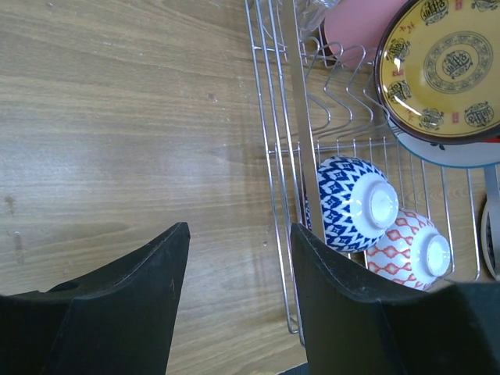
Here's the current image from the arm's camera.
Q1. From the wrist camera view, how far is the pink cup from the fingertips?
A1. about 0.295m

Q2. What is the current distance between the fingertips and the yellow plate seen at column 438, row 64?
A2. about 0.294m

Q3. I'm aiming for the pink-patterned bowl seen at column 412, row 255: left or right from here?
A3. right

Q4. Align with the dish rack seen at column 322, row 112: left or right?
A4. right

